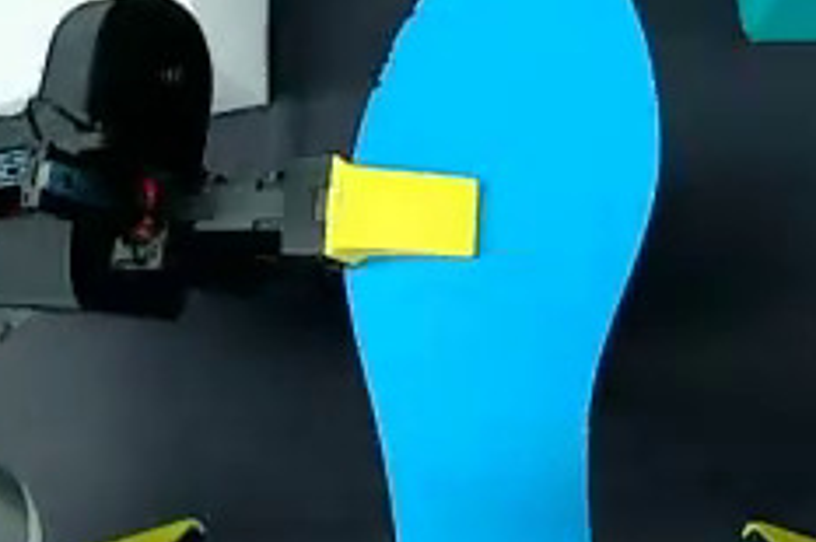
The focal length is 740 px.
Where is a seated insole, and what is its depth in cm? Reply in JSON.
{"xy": [520, 89], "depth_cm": 20.6}
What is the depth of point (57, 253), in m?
0.19
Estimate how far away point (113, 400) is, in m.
0.60
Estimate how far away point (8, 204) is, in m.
0.20
